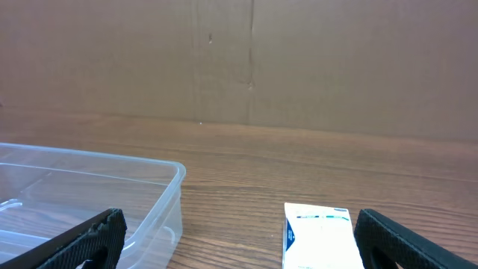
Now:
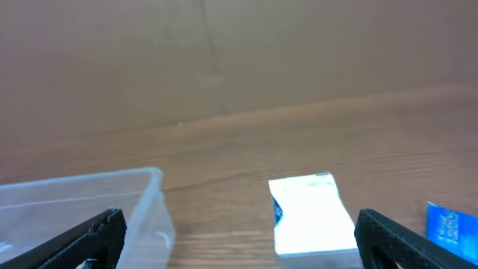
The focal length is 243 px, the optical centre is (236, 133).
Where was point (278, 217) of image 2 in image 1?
[290, 241]
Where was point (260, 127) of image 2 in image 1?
[279, 144]
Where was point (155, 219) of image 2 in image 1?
[170, 213]
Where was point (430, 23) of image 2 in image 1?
[471, 81]
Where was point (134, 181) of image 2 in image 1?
[155, 171]
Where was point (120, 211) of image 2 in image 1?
on the gripper
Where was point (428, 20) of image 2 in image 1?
[469, 77]
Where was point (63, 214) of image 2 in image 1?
[77, 186]
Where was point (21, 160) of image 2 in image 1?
[41, 122]
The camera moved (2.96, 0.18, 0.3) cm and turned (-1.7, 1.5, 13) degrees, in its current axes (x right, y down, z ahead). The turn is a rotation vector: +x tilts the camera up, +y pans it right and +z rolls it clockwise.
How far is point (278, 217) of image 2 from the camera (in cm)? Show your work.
Same point in image 1: (290, 241)
Lens distortion: small
Without the rotation = (290, 241) rotated by (1.7, -1.5, -13) degrees = (304, 218)
Parallax in x = 304 − 278 = 26 px
Pixels from centre = 304 − 236 = 68 px
Depth = (focal length × move right − pixels from centre × move ahead) / parallax = (243 × 2.96 − 68 × 0.3) / 26 = (719.28 − 20.4) / 26 = 698.88 / 26 = 26.9 cm
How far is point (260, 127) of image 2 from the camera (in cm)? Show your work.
Same point in image 1: (279, 144)
Lens distortion: small
Without the rotation = (279, 144) rotated by (1.7, -1.5, -13) degrees = (273, 128)
Parallax in x = 273 − 260 = 13 px
Pixels from centre = 273 − 236 = 37 px
Depth = (focal length × move right − pixels from centre × move ahead) / parallax = (243 × 2.96 − 37 × 0.3) / 13 = (719.28 − 11.1) / 13 = 708.18 / 13 = 54.5 cm
